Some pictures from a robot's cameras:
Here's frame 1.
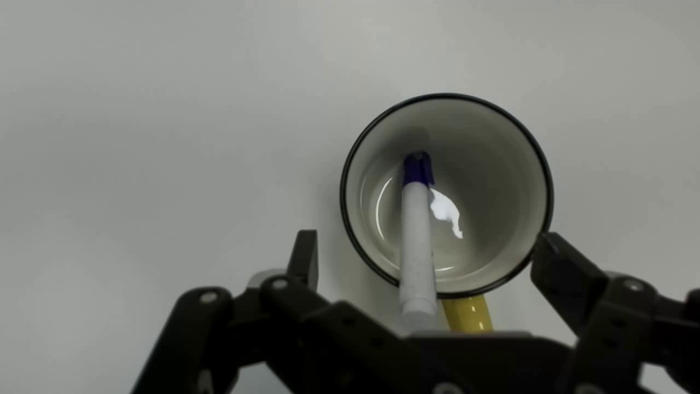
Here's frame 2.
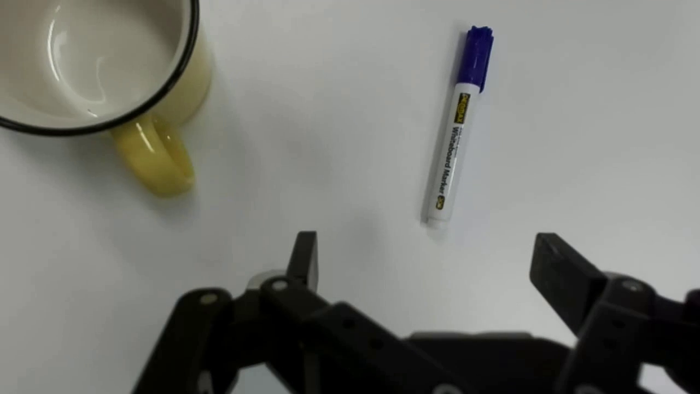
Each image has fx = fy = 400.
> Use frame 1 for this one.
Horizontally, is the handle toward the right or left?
right
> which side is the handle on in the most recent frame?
left
